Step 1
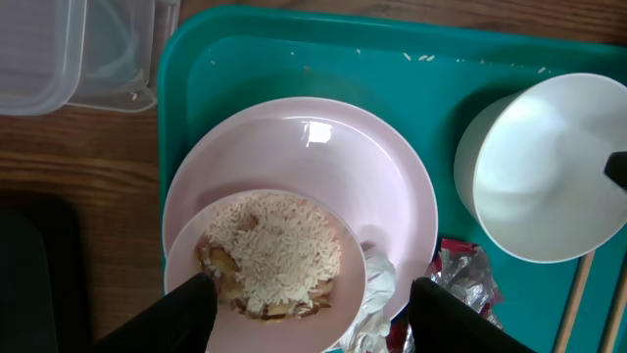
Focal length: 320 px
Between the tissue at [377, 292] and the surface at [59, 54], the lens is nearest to the surface at [59, 54].
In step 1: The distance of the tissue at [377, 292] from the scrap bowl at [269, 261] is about 7.7 cm.
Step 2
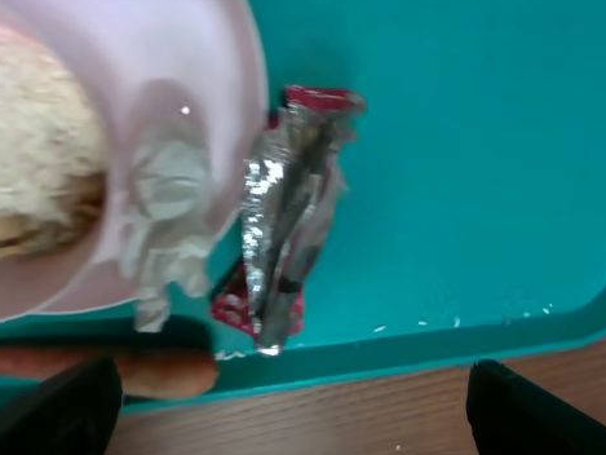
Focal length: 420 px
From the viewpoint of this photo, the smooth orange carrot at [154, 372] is 20.5 cm away.
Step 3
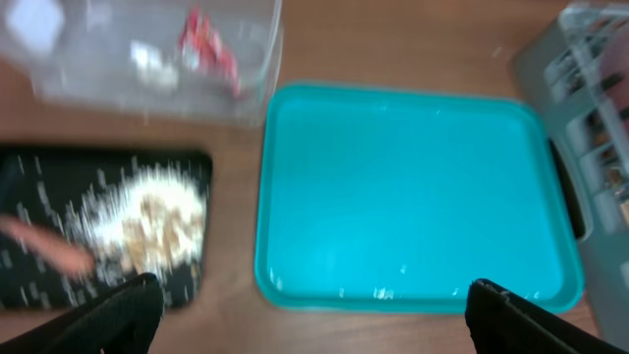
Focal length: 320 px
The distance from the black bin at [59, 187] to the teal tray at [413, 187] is 45.0 cm.
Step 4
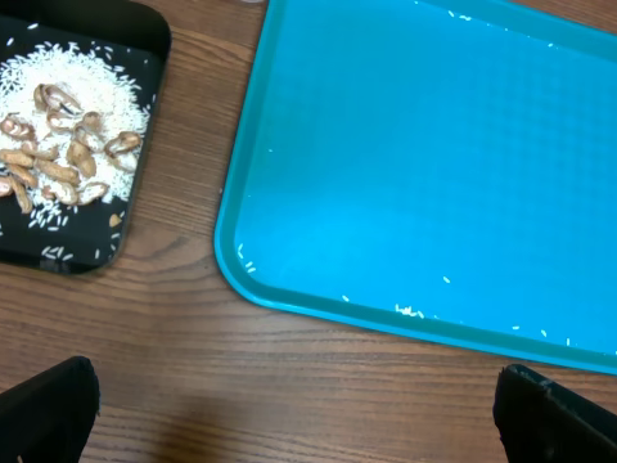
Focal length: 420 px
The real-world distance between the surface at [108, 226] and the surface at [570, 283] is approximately 36.9 cm.
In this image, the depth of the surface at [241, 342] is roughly 29.5 cm.
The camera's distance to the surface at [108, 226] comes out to 28.7 cm.
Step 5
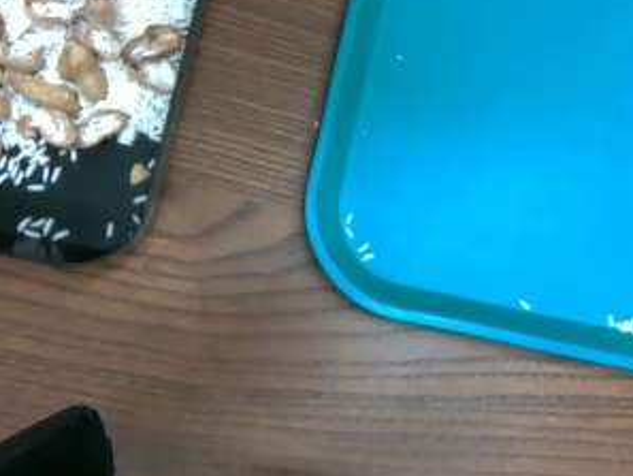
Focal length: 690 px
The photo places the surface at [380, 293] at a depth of 29.1 cm.
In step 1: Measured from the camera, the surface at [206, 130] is 21.4 cm away.
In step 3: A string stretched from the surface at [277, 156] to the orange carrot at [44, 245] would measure 28.7 cm.
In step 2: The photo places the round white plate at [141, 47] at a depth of 17.4 cm.
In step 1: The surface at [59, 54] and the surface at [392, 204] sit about 20.1 cm from each other.
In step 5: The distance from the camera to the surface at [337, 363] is 30.1 cm.
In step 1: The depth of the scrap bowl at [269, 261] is 21.0 cm.
